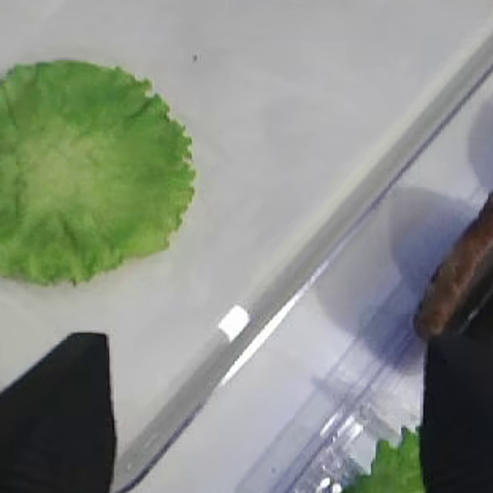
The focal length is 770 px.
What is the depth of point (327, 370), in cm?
37.5
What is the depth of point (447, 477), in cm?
11.4
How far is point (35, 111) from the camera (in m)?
0.375
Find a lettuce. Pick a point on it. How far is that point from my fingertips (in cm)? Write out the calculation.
Where the fingertips would meet: pixel (271, 372), depth ≈ 12.2 cm
Lettuce: pixel (67, 175), depth ≈ 36.8 cm
Forward = object depth - fingertip depth = 36.8 - 12.2 = 24.6 cm
Right of the fingertips ≈ -9.8 cm
Down from the fingertips ≈ -4.4 cm
Total distance = sqrt(forward^2 + right^2 + down^2) = sqrt(24.6^2 + (-9.8)^2 + (-4.4)^2) = 26.8 cm
